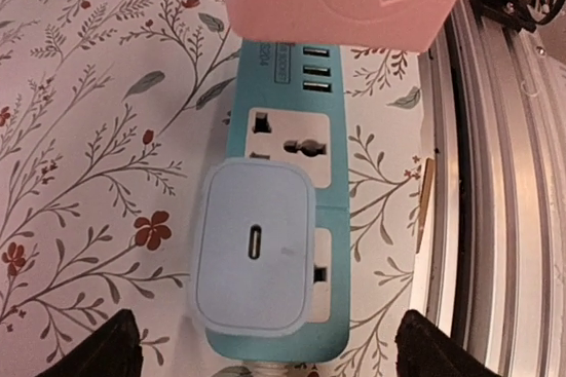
end effector to the power strip @ (291,118) axial	3 in
